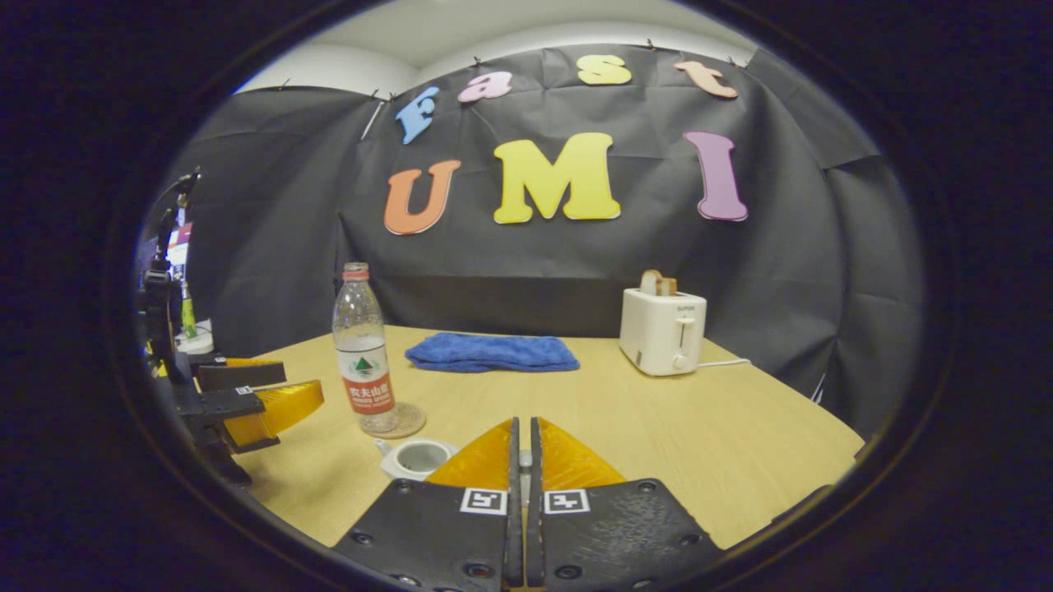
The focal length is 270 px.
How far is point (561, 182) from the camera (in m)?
0.700
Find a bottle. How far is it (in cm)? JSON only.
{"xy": [356, 311], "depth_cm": 24.5}
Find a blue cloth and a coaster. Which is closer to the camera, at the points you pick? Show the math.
Blue cloth: pixel (451, 352), depth ≈ 55.5 cm
Coaster: pixel (407, 412), depth ≈ 33.6 cm
Depths: 33.6 < 55.5
Answer: coaster
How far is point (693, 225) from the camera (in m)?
0.594
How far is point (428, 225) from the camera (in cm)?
85.8
